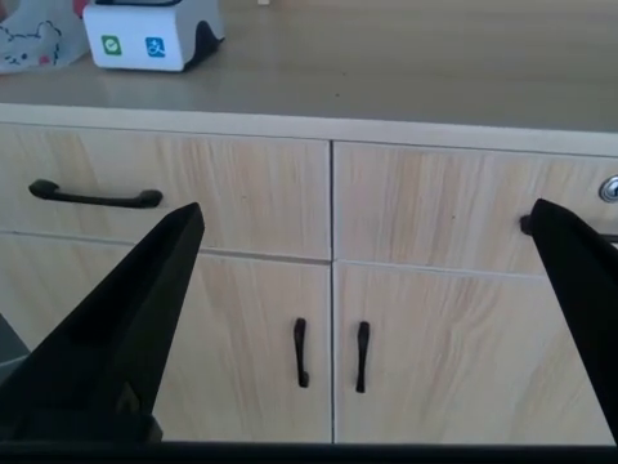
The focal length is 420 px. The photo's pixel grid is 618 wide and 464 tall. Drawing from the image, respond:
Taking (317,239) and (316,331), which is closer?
(317,239)

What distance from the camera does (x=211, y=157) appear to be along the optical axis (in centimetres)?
37.6

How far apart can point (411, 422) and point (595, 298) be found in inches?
24.72

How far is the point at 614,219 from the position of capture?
0.361 meters

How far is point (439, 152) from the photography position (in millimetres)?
341

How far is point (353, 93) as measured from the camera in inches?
15.00

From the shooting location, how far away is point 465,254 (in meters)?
0.411

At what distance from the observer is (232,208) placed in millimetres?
410

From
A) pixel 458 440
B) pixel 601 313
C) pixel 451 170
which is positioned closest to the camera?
pixel 601 313

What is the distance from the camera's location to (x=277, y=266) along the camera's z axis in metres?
0.454

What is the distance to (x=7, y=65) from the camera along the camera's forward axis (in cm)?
41.0

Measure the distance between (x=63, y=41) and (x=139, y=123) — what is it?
0.162 metres

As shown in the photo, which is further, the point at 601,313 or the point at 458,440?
the point at 458,440

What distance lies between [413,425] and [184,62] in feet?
1.958

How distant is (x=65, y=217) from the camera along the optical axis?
17.78 inches

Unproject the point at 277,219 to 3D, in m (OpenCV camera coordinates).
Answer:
(-0.031, -0.012, 0.411)

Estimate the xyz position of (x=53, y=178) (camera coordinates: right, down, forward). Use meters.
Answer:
(-0.245, -0.052, 0.419)

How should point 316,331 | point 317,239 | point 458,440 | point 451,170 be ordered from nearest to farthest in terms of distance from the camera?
point 451,170 → point 317,239 → point 316,331 → point 458,440

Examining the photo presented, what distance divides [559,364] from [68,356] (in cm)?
57.3

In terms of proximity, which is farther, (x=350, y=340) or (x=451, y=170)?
(x=350, y=340)

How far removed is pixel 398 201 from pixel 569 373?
352 millimetres

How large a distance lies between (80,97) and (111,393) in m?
0.383

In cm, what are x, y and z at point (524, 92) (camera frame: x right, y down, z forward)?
(20.1, -13.1, 37.7)
